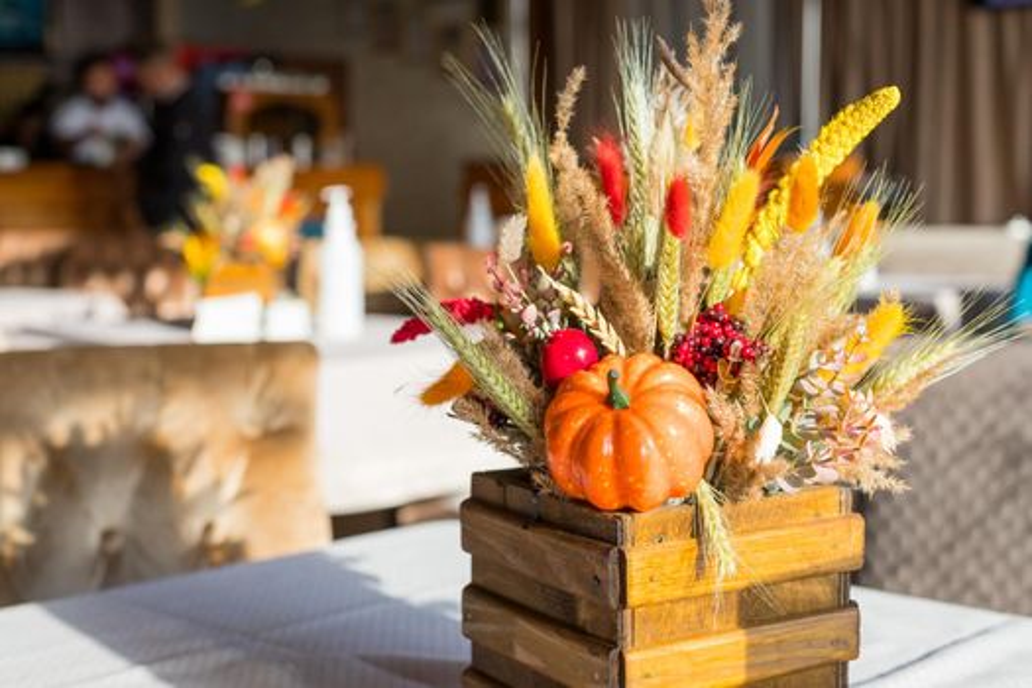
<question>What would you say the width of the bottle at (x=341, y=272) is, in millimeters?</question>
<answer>Approximately 53 mm.</answer>
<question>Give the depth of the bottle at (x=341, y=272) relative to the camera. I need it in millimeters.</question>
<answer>Approximately 2737 mm.</answer>
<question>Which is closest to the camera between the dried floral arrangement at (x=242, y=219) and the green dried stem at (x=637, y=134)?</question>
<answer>The green dried stem.</answer>
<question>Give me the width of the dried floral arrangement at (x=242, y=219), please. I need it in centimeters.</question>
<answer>Approximately 17.4 cm.</answer>
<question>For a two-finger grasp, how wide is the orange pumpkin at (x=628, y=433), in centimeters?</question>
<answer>Approximately 7.7 cm.</answer>
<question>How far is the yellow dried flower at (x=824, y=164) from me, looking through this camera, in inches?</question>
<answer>Approximately 42.5 in.</answer>
